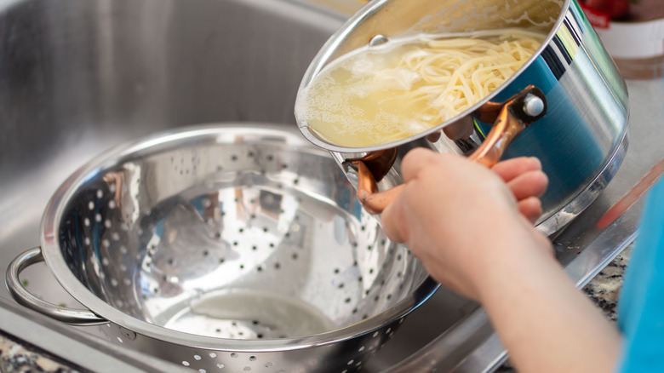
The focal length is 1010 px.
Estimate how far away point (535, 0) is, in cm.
70.7
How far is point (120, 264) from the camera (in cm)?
81.1
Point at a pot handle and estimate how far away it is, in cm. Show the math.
Pixel: (482, 155)
Endpoints: (359, 199), (545, 102)
Span in pixels = sqrt((545 - 359)^2 + (199 - 102)^2) = 210 px
Actual span ≈ 12.0 cm
Distance from the camera = focal length * actual span / span in pixels = 1010 * 12.0 / 210 = 57.7 cm
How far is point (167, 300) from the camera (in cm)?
82.0
